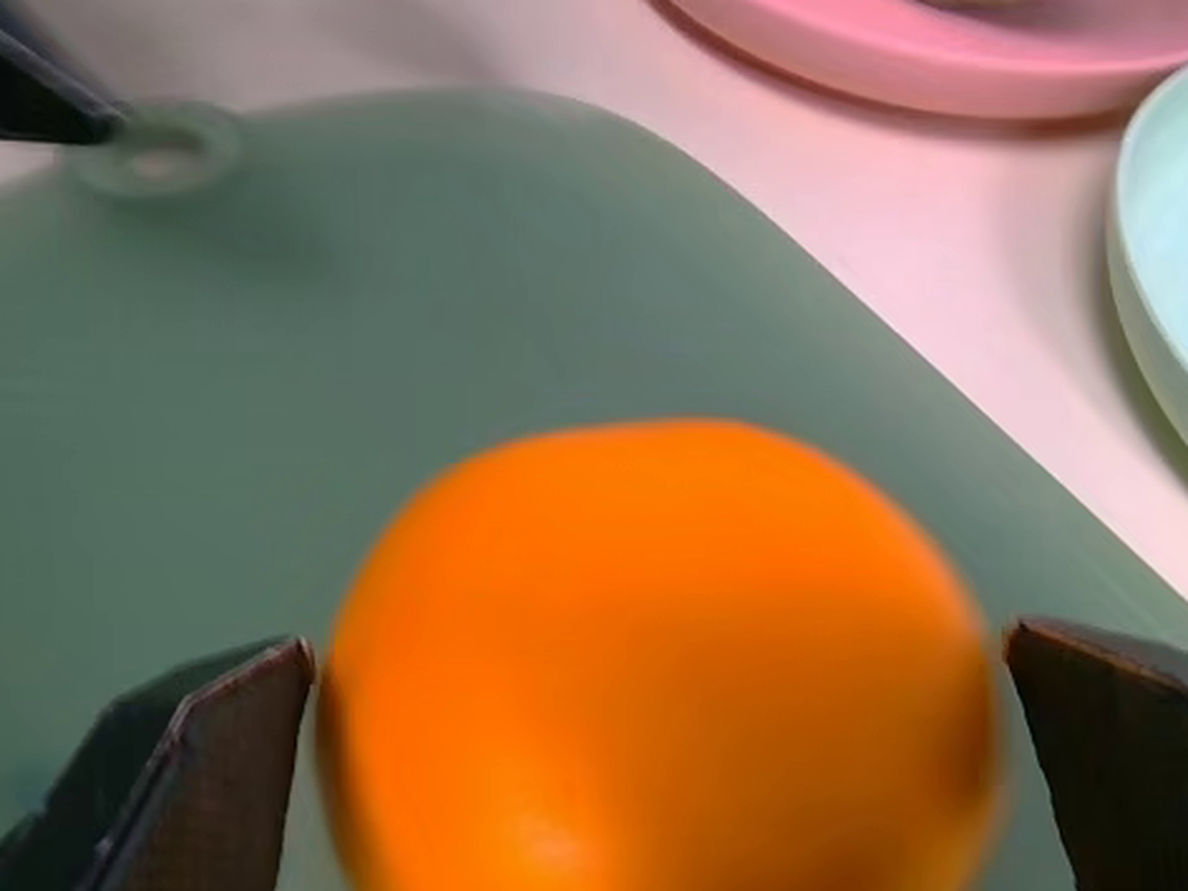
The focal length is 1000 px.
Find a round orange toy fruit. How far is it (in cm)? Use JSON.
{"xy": [658, 738], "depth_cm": 8.2}
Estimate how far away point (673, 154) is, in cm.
23.5
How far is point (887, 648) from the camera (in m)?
0.088
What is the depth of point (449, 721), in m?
0.088
